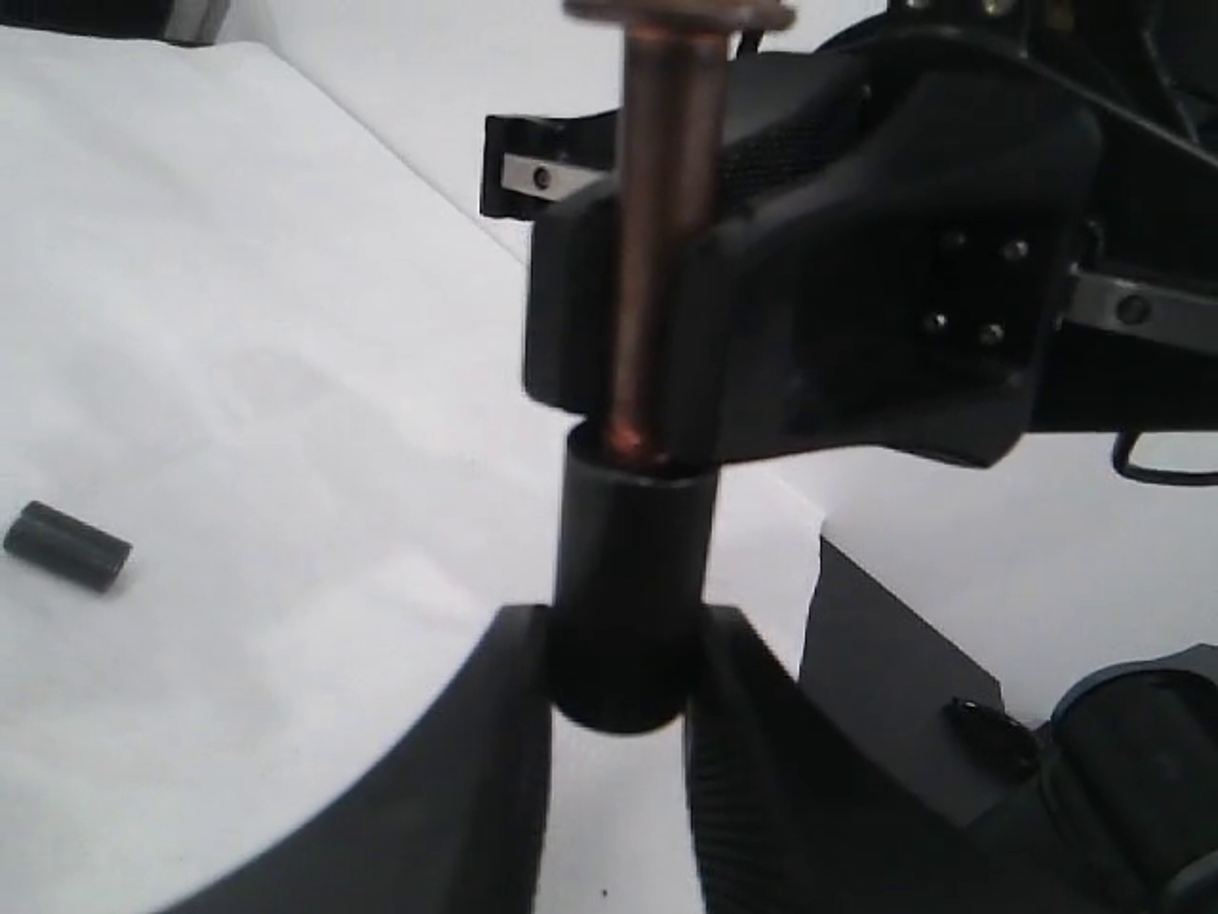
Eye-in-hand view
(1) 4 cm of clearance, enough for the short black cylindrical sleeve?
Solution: Yes
